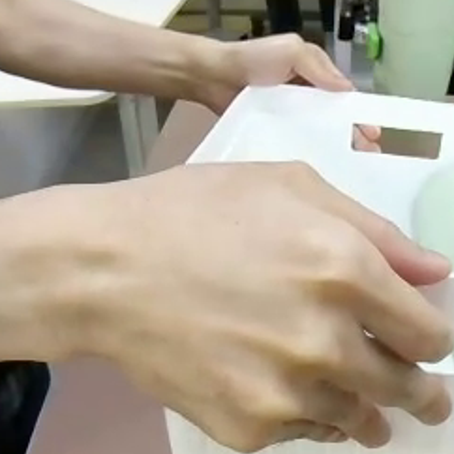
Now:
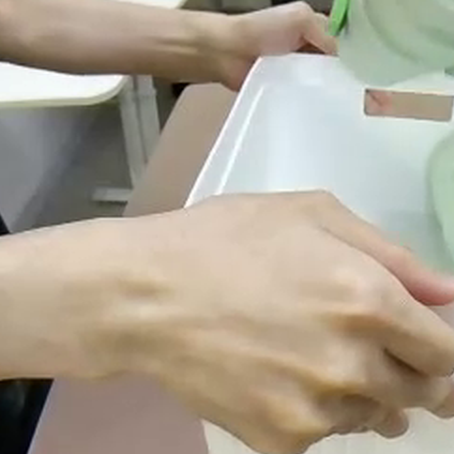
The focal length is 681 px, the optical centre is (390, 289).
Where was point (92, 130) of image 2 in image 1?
[92, 131]
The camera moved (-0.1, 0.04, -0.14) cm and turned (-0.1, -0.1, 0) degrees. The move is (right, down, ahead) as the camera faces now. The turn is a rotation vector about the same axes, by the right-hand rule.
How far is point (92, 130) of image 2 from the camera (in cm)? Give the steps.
Same point in image 1: (92, 131)
Lens distortion: too large to triangulate
Depth by eye ≈ 264.4 cm
